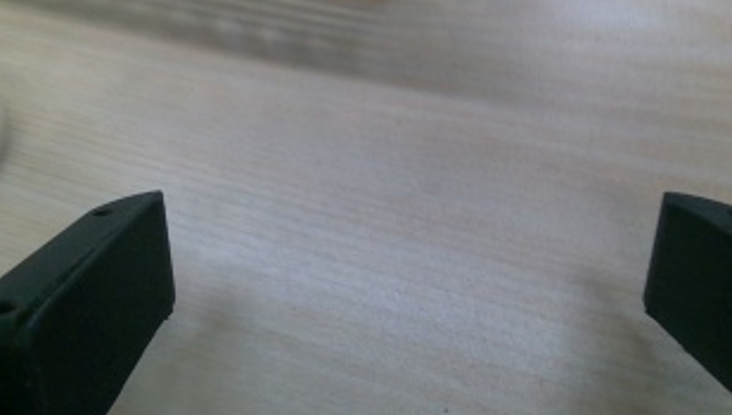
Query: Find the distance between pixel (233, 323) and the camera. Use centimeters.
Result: around 10.7 cm
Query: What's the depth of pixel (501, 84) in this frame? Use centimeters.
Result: around 13.6 cm
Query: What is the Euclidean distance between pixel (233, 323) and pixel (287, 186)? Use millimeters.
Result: around 34 mm
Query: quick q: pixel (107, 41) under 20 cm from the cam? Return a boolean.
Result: true
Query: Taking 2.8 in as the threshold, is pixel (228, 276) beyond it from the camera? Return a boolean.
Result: true
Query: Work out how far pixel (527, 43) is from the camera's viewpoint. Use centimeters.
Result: around 14.2 cm
